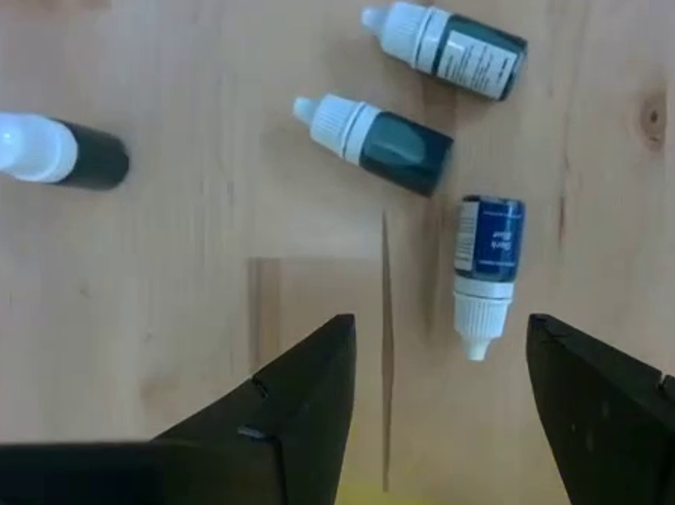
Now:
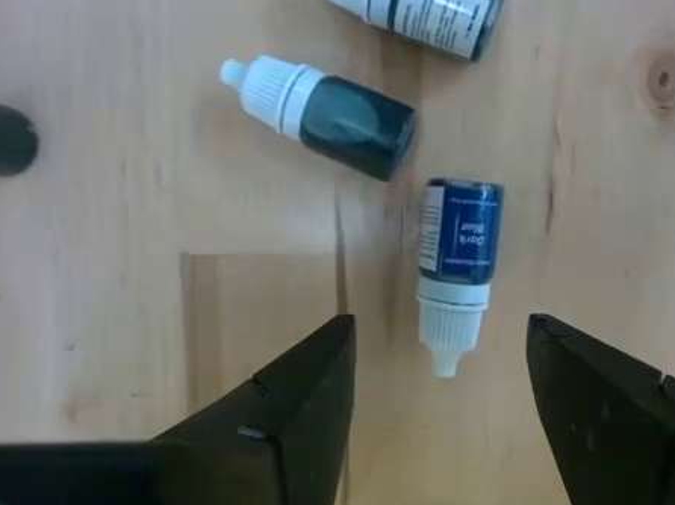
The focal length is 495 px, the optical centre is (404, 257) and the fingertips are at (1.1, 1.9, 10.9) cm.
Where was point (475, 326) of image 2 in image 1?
[502, 317]
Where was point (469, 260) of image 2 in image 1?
[499, 262]
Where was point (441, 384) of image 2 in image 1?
[473, 366]
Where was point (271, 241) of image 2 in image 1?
[328, 245]
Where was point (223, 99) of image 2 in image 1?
[293, 129]
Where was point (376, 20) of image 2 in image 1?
[422, 67]
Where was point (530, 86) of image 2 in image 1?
[545, 121]
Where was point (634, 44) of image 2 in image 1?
[630, 88]
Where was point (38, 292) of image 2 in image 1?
[123, 289]
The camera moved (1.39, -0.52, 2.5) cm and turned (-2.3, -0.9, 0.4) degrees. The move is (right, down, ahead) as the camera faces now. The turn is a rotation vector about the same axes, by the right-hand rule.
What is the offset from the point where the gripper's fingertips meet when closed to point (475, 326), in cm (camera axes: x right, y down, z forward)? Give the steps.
Match in image 1: (502, 317)
Lens distortion: small
Without the rotation = (502, 317) rotated by (2.3, 0.9, -0.4) degrees = (510, 296)
Parallax in x = 510 − 475 = 35 px
Pixels from centre = 510 − 404 = 106 px
Depth = (focal length × move right − pixels from centre × move ahead) / parallax = (495 × 1.39 − 106 × 2.5) / 35 = (688.05 − 265) / 35 = 423.05 / 35 = 12.1 cm
Right of the camera = (x − centre x) × depth / focal length = (475 − 404) × 12.1 / 495 = 1.7 cm
Down from the camera = (y − centre y) × depth / focal length = (326 − 257) × 12.1 / 495 = 1.7 cm
Offset = (right, down, depth) − fingertips = (1.7, 1.7, 12.1) − (1.1, 1.9, 10.9) = (0.6, -0.2, 1.2) cm
If I closed now, would that point be between the fingertips? maybe
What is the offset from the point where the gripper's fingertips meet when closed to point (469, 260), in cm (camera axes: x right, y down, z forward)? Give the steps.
Match in image 1: (499, 262)
Lens distortion: small
Without the rotation = (499, 262) rotated by (2.3, 0.9, -0.4) degrees = (507, 241)
Parallax in x = 507 − 469 = 38 px
Pixels from centre = 507 − 404 = 103 px
Depth = (focal length × move right − pixels from centre × move ahead) / parallax = (495 × 1.39 − 103 × 2.5) / 38 = (688.05 − 257.5) / 38 = 430.55 / 38 = 11.3 cm
Right of the camera = (x − centre x) × depth / focal length = (469 − 404) × 11.3 / 495 = 1.5 cm
Down from the camera = (y − centre y) × depth / focal length = (260 − 257) × 11.3 / 495 = 0.1 cm
Offset = (right, down, depth) − fingertips = (1.5, 0.1, 11.3) − (1.1, 1.9, 10.9) = (0.4, -1.8, 0.4) cm
If I closed now, would that point be between the fingertips? maybe
